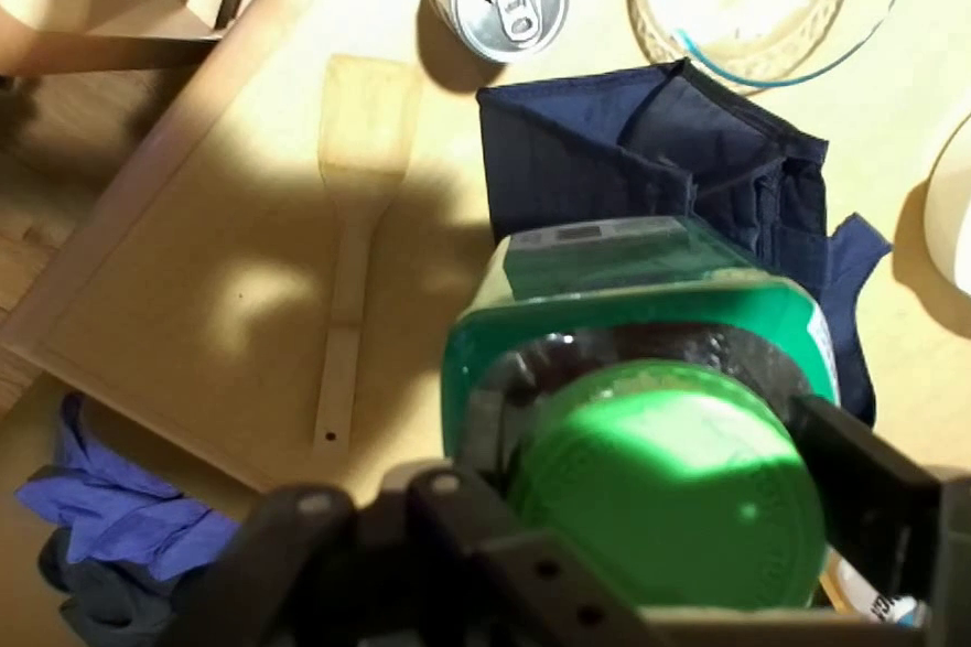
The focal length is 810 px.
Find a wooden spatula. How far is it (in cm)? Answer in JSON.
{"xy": [369, 86], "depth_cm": 51.9}
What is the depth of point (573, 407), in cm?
13.8
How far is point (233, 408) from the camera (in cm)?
61.3
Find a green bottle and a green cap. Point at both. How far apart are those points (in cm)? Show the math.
Green bottle: at (634, 348), depth ~ 16.2 cm
Green cap: at (662, 477), depth ~ 13.6 cm
Gap in the image plane ~ 2.2 cm
Depth gap = 16.2 - 13.6 = 2.6 cm
Total distance = sqrt(gap in the image plane**2 + depth gap**2) = sqrt(2.2**2 + 2.6**2) = 3.4 cm
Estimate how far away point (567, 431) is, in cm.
13.6
